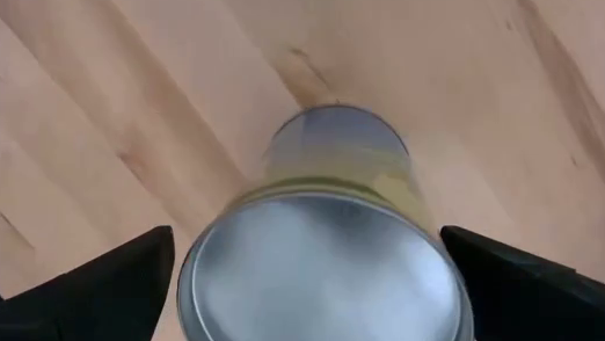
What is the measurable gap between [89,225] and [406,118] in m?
0.174

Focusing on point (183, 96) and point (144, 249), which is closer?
point (144, 249)

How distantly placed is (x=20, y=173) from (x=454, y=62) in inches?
8.76

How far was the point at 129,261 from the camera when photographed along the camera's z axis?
0.256 feet

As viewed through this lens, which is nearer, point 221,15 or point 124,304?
point 124,304

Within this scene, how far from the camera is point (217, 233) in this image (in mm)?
93

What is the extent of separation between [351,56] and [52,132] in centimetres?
15.3

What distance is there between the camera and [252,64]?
0.161 meters

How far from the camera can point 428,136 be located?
163mm

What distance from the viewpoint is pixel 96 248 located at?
0.204 meters

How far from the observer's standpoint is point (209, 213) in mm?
188

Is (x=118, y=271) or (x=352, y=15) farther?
(x=352, y=15)

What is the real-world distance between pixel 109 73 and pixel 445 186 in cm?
16.2

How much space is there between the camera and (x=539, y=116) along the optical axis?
156 millimetres

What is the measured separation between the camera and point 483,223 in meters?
0.173

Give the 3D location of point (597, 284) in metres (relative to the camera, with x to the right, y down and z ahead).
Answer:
(0.054, 0.021, 0.072)

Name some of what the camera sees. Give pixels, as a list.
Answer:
- can (320, 283)

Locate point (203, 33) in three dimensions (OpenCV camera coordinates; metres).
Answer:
(-0.043, -0.059, 0.159)
